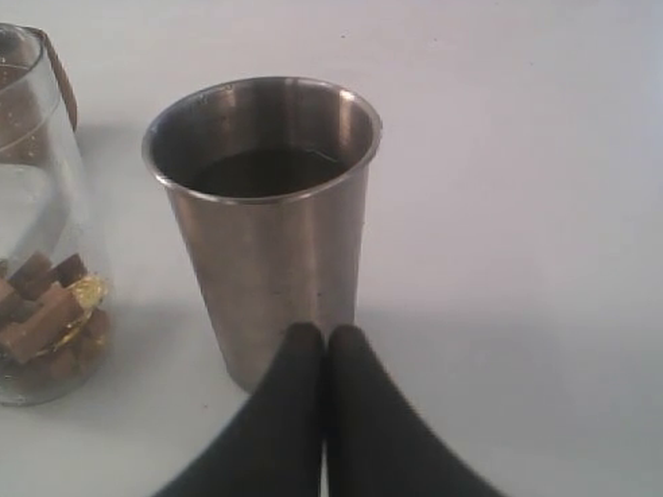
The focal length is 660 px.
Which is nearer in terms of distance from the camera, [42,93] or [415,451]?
[415,451]

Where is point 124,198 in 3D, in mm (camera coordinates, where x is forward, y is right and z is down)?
(424, -133, -32)

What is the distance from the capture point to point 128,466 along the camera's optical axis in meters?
0.281

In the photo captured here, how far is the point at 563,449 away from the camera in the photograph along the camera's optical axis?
28.2 centimetres

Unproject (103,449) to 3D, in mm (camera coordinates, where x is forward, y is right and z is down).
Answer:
(287, -97, 85)

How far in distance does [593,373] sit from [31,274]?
0.247 meters

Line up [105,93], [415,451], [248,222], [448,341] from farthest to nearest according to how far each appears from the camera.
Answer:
[105,93]
[448,341]
[248,222]
[415,451]

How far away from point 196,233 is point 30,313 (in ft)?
0.293

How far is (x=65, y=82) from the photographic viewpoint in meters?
0.455

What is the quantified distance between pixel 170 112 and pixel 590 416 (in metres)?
0.218

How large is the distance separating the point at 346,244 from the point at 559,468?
4.95 inches

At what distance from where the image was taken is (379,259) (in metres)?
0.373

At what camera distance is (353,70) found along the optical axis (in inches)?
21.81

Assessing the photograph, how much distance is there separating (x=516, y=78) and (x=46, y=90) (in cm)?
39.4

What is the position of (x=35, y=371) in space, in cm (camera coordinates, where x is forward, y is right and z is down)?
(28.7, -12.7, 5.2)

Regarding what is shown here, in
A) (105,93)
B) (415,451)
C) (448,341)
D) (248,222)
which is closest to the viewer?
(415,451)

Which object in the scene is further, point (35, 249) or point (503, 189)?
point (503, 189)

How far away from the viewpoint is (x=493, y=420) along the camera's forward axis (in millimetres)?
292

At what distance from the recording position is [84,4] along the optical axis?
701 millimetres

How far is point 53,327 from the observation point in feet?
0.926

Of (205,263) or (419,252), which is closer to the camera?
(205,263)

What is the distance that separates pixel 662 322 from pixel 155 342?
0.248 meters

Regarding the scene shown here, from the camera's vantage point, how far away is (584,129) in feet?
1.536
